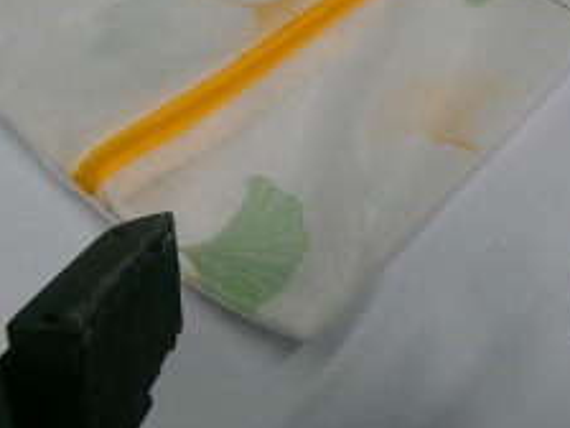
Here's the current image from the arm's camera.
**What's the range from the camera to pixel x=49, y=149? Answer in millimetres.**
roughly 189 millimetres

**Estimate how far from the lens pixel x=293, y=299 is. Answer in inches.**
roughly 5.9 inches

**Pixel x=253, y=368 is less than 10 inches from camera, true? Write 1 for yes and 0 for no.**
1

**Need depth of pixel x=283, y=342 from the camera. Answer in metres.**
roughly 0.144 metres

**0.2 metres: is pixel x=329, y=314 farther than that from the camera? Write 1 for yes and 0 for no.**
0

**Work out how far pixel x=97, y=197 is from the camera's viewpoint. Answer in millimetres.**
roughly 176 millimetres

